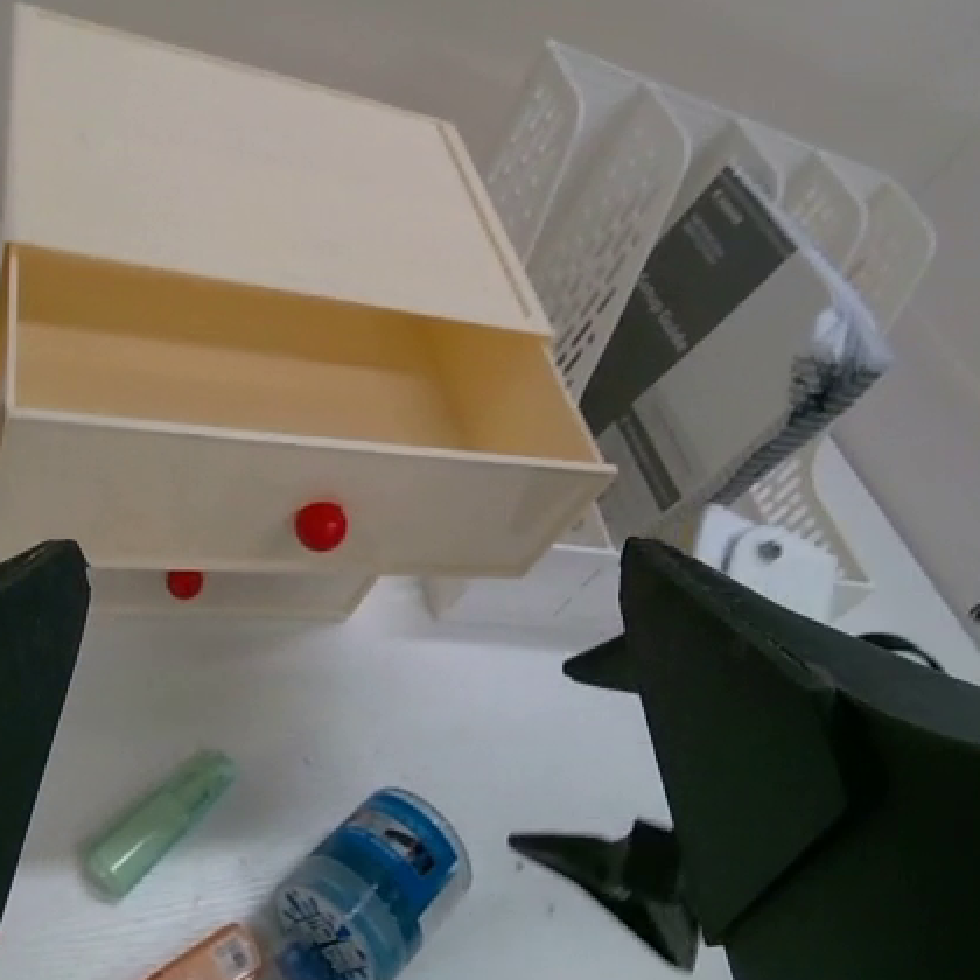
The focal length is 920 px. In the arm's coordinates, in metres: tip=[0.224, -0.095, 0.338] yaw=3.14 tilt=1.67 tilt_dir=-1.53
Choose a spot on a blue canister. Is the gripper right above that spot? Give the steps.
Blue canister: pixel (379, 887)
Where the gripper would land: below the image
Error right in the image ≈ 0.120 m
Error up in the image ≈ 0.054 m
Image right, in the arm's axes = (cos(yaw), sin(yaw)) = (cos(3.14), sin(3.14)) = (-1.000, 0.002)
Image up, in the arm's axes = (-sin(yaw), cos(yaw)) = (-0.002, -1.000)
Move = error right × image right + error up × image up = 0.120 × (-1.000, 0.002) + 0.054 × (-0.002, -1.000) = (-0.120, -0.054) m
New position = tip + move = (0.224, -0.095) + (-0.120, -0.054) = (0.104, -0.149) m
Length of the move = √((-0.120)² + (-0.054)²) = 0.132 m
Lined up (within 0.02 m)? 0.132 ≥ 0.02, so no
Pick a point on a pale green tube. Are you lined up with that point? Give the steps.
Pale green tube: pixel (145, 831)
Where the gripper would land: below the image
Error right in the image ≈ 0.024 m
Error up in the image ≈ 0.082 m
Image right, in the arm's axes = (cos(yaw), sin(yaw)) = (cos(3.14), sin(3.14)) = (-1.000, 0.002)
Image up, in the arm's axes = (-sin(yaw), cos(yaw)) = (-0.002, -1.000)
Move = error right × image right + error up × image up = 0.024 × (-1.000, 0.002) + 0.082 × (-0.002, -1.000) = (-0.024, -0.082) m
New position = tip + move = (0.224, -0.095) + (-0.024, -0.082) = (0.200, -0.177) m
Length of the move = √((-0.024)² + (-0.082)²) = 0.085 m
Lined up (within 0.02 m)? 0.085 ≥ 0.02, so no
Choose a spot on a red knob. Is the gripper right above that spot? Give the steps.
Red knob: pixel (320, 526)
Where the gripper would land: below the image
Error right in the image ≈ 0.036 m
Error up in the image ≈ 0.119 m
Image right, in the arm's axes = (cos(yaw), sin(yaw)) = (cos(3.14), sin(3.14)) = (-1.000, 0.002)
Image up, in the arm's axes = (-sin(yaw), cos(yaw)) = (-0.002, -1.000)
Move = error right × image right + error up × image up = 0.036 × (-1.000, 0.002) + 0.119 × (-0.002, -1.000) = (-0.036, -0.119) m
New position = tip + move = (0.224, -0.095) + (-0.036, -0.119) = (0.188, -0.214) m
Length of the move = √((-0.036)² + (-0.119)²) = 0.124 m
Lined up (within 0.02 m)? 0.124 ≥ 0.02, so no
